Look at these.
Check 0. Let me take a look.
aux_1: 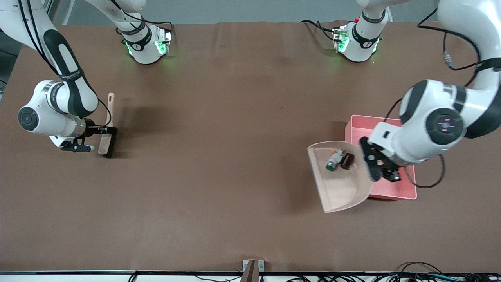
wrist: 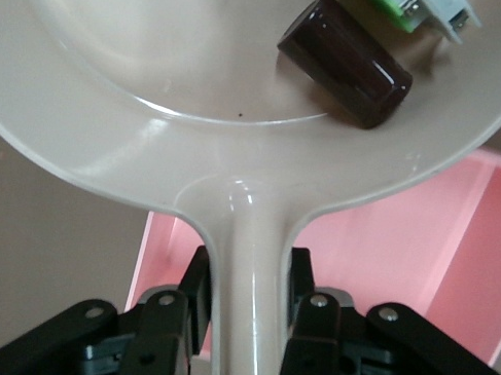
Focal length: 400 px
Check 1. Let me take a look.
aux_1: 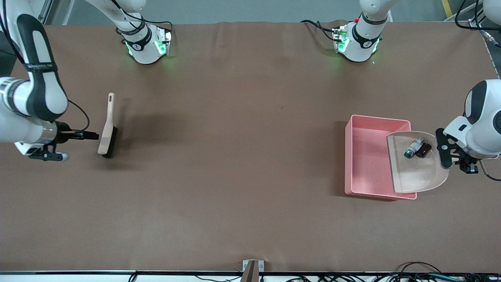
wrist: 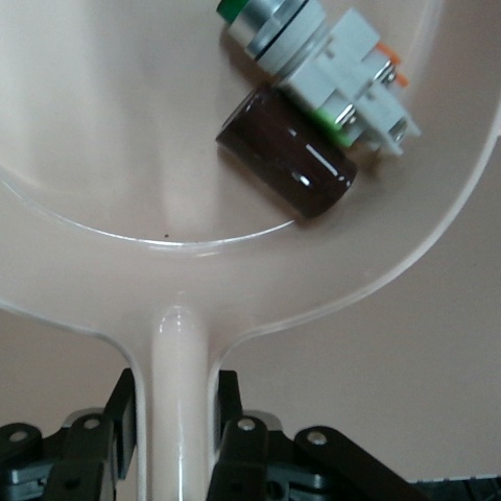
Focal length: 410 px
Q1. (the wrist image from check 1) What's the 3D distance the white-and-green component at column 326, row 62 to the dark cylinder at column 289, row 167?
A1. approx 1.7 inches

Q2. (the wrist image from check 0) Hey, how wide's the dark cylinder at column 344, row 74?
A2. About 1.2 inches across.

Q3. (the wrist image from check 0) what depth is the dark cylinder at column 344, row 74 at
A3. I'd say 6.7 inches.

